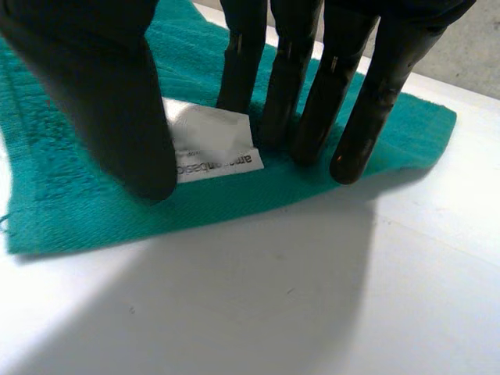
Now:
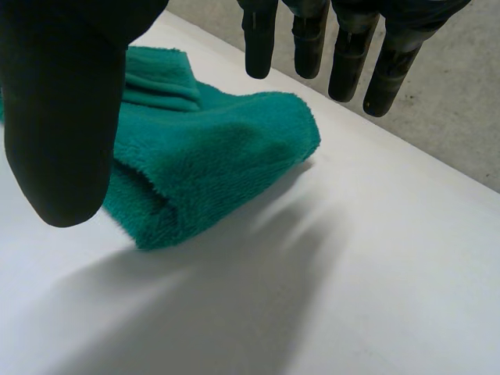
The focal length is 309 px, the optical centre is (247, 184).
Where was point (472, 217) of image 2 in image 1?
[452, 110]
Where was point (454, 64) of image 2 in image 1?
out of view
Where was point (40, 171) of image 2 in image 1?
on the gripper
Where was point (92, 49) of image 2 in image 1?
on the gripper
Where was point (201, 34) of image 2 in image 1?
out of view
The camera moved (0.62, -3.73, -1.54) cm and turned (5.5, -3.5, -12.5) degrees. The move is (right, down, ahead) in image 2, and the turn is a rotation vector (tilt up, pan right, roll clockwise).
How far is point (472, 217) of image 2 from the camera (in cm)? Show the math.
In image 1: (452, 110)
Lens distortion: small
Without the rotation = (452, 110) rotated by (-5.5, 3.5, 12.5) degrees = (486, 187)
Disparity in y = 187 - 217 = -30 px
Pixels from centre = 187 - 184 = 3 px
Depth = (focal length * move down - pixels from centre * move ahead) / disparity = (309 * (-3.73) - 3 * (-1.54)) / (-30) = (-1152.57 - (-4.62)) / (-30) = -1147.95 / (-30) = 38.3 cm
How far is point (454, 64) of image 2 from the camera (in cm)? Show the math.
In image 1: out of view, so can't triangulate
Depth by eye: about 53.8 cm
